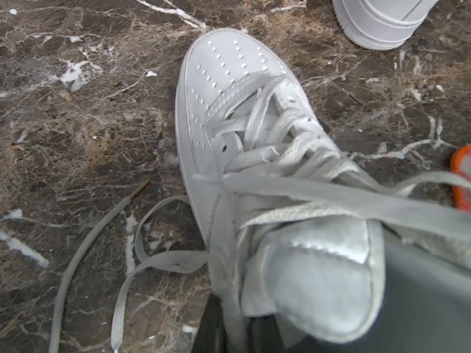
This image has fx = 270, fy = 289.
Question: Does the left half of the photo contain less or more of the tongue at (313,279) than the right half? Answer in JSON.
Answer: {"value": "less"}

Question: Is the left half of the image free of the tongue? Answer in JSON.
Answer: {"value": "yes"}

